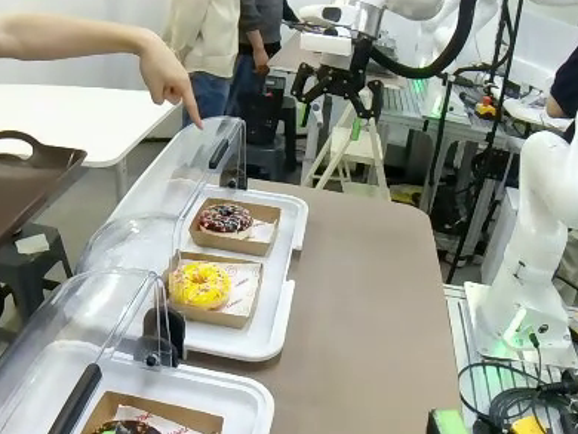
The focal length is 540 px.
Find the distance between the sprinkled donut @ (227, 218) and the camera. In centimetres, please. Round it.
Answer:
About 93 centimetres from the camera.
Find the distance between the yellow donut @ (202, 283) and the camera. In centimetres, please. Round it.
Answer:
About 77 centimetres from the camera.
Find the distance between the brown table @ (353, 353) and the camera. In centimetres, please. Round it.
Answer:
About 72 centimetres from the camera.
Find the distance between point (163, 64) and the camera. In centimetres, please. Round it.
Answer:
About 73 centimetres from the camera.
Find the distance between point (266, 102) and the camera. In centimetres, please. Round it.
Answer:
About 277 centimetres from the camera.
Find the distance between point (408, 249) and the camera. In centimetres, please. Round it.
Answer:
About 98 centimetres from the camera.
